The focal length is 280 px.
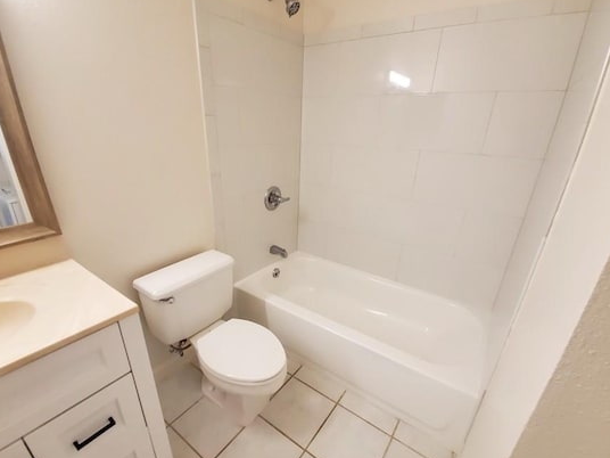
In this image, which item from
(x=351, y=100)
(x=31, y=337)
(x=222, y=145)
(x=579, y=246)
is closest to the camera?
(x=579, y=246)

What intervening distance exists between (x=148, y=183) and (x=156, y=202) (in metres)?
0.09

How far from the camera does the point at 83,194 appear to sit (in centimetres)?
102

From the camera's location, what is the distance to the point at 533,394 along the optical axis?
441 millimetres

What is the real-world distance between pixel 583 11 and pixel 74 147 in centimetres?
196

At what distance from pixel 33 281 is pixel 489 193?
1.95m

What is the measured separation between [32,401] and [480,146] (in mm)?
1923

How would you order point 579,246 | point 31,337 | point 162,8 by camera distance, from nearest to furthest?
point 579,246 < point 31,337 < point 162,8

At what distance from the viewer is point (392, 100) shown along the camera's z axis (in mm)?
1654

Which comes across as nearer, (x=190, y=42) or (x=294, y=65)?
(x=190, y=42)

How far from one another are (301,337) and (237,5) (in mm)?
1693

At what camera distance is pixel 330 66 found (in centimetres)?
179

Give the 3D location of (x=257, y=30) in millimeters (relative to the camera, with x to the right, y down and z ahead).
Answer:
(-250, -1014, 1514)

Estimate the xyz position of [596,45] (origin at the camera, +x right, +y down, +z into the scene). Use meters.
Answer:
(0.81, -0.51, 0.87)

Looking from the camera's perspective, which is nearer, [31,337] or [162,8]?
[31,337]

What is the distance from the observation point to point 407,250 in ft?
5.96

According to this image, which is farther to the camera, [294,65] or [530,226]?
[294,65]

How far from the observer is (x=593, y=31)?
101 centimetres

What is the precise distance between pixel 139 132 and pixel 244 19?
2.57ft

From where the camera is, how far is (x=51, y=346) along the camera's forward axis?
24.3 inches

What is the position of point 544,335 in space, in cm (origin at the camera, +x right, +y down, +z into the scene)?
(39, 18, 48)

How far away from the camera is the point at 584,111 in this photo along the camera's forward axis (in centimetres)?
79

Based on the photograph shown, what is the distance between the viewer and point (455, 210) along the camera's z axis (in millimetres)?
1617
